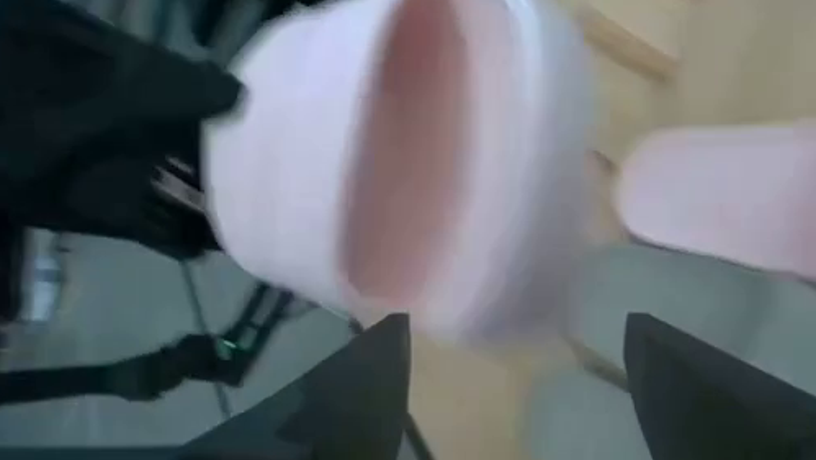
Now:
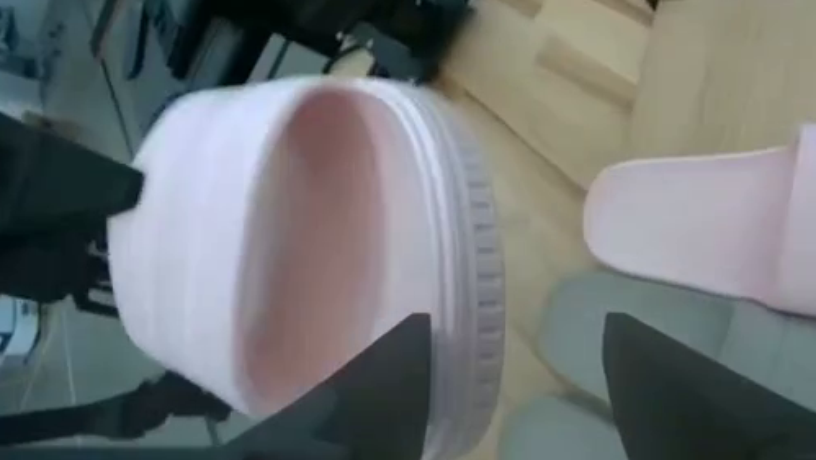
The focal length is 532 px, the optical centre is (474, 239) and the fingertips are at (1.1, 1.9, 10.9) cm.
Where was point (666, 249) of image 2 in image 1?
[700, 222]
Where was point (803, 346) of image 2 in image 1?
out of view
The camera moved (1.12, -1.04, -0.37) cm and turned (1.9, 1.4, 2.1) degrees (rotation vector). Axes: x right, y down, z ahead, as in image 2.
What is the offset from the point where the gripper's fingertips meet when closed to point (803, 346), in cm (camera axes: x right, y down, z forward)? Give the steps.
Match in image 1: out of view, so can't triangulate
Estimated depth ≈ 25.7 cm
Right of the camera ≈ 16.1 cm
Down from the camera ≈ 5.2 cm
From the fingertips = (right, down, depth) − fingertips = (16.1, 5.2, 25.7) − (1.1, 1.9, 10.9) = (15.0, 3.3, 14.8) cm
If I closed now, would that point be between the fingertips? no
